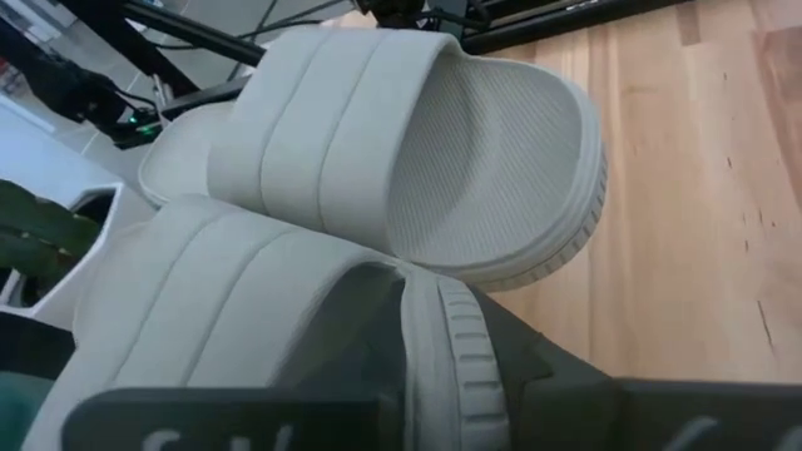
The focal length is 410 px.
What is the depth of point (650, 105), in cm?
30.7
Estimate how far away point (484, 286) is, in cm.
12.4
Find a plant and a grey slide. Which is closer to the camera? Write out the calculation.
Plant: pixel (48, 236), depth ≈ 32.9 cm
Grey slide: pixel (483, 120), depth ≈ 15.0 cm
Depths: 15.0 < 32.9
Closer: grey slide
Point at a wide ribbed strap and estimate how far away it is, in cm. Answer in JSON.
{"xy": [302, 158], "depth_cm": 13.1}
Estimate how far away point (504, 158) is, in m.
0.138
